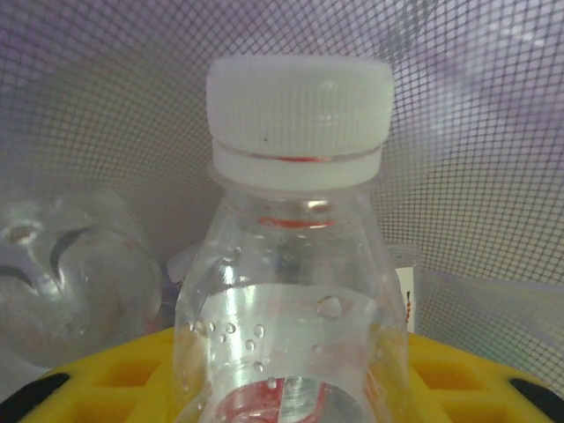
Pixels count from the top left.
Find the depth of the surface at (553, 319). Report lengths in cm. 14.7cm
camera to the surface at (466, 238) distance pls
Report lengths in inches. 6.7in
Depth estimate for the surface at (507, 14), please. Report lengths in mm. 117mm
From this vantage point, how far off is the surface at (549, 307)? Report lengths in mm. 148mm
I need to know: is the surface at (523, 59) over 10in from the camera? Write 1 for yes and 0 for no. 0
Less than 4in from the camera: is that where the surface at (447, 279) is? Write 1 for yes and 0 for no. 0
